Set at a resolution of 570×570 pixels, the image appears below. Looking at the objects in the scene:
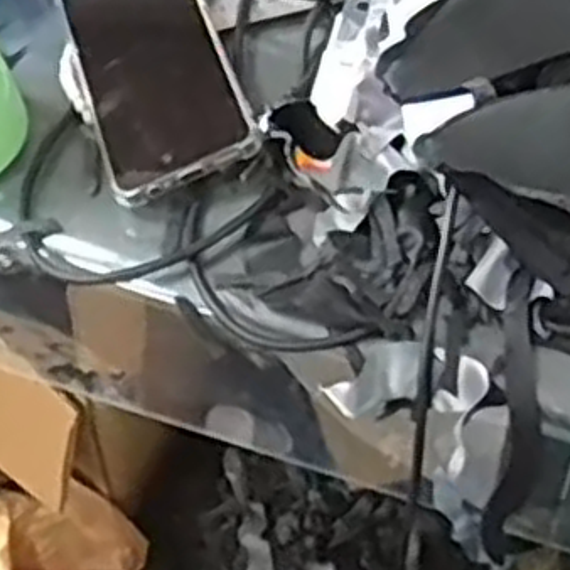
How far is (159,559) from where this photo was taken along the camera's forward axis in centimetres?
111.3

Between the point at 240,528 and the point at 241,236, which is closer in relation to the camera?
the point at 241,236

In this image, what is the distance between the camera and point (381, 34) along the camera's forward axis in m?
0.572

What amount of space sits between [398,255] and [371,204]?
0.029m

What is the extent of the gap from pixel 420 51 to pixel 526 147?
69 mm

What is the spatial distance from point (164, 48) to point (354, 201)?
13.9 cm

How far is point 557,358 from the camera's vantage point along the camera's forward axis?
0.487 meters

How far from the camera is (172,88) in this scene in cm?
56.0

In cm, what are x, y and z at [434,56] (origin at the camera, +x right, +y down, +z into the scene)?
(7.0, -10.8, 48.9)

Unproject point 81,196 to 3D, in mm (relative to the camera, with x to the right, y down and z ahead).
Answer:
(-105, -47, 566)

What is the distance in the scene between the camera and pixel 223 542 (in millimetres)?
1134

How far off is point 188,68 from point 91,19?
7.9 cm

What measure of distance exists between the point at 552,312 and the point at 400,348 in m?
0.073

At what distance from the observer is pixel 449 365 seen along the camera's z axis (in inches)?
19.25

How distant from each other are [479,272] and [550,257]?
3.6 centimetres

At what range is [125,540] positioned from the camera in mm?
1098

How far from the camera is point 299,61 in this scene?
59.5 centimetres

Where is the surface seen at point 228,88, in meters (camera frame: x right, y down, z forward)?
(-0.029, -0.102, 0.552)

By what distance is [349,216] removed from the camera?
52.6 centimetres
